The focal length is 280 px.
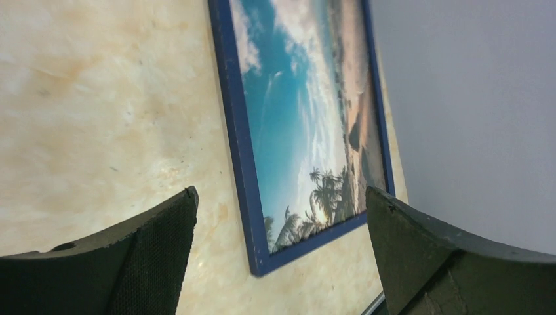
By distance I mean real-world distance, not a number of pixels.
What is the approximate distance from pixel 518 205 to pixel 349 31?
46.3 centimetres

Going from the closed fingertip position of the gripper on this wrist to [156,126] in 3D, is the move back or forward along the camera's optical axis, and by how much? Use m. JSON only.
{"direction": "forward", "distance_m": 0.156}

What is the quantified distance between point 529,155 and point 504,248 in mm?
575

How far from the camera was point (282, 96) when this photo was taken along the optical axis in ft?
1.362

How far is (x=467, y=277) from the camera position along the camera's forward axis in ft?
0.221

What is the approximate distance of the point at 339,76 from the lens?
1.652 feet

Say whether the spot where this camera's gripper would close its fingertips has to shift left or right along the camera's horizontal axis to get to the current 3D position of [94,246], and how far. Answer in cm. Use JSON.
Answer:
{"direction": "left", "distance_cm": 4.9}

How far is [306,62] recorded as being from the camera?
45.1 centimetres

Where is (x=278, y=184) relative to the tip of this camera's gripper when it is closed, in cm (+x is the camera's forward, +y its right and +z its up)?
(25.3, -0.5, -1.9)

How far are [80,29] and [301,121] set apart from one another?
0.941ft

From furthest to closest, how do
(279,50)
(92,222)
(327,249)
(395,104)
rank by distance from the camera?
(395,104) → (327,249) → (279,50) → (92,222)

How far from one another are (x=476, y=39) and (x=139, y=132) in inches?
22.58

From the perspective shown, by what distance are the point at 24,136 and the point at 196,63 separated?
0.591 ft

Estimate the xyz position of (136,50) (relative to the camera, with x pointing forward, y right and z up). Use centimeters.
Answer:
(29.7, -15.5, 11.3)

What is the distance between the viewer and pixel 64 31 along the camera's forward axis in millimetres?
259

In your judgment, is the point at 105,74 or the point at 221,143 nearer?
the point at 105,74

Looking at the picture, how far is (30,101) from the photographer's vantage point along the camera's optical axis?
0.787ft

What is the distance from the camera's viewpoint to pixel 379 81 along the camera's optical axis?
1.918 feet

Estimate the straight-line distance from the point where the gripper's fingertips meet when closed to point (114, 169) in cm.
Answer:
20.9

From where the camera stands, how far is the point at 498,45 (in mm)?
485

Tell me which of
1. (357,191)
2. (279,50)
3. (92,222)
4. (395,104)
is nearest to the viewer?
(92,222)

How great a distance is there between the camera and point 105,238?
81 mm

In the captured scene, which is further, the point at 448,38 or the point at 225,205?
the point at 448,38

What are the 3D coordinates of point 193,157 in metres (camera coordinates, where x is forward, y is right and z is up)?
(0.328, -0.104, 0.000)

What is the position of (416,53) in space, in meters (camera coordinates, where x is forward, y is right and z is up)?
(0.587, 0.278, 0.217)

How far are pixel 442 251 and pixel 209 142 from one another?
0.300 metres

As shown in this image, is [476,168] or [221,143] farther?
[476,168]
